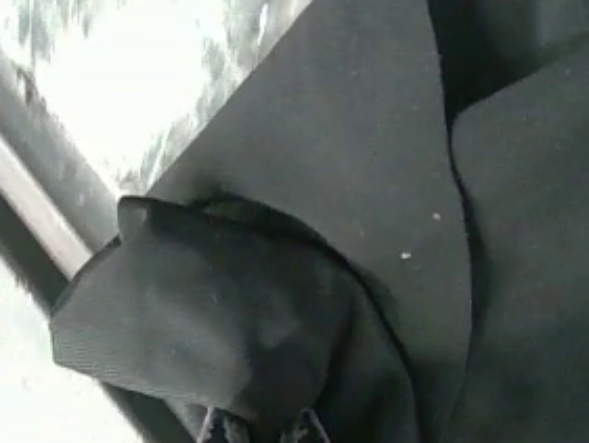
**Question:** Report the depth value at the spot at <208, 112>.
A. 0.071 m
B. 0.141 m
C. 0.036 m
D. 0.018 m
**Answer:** B. 0.141 m

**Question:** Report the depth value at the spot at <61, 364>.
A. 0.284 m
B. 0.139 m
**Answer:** B. 0.139 m

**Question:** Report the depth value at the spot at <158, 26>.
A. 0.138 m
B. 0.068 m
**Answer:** A. 0.138 m

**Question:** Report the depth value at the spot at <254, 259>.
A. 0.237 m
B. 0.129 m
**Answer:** B. 0.129 m

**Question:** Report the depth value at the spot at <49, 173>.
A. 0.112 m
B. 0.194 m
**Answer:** B. 0.194 m

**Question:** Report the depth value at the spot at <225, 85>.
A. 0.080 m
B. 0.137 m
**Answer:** B. 0.137 m

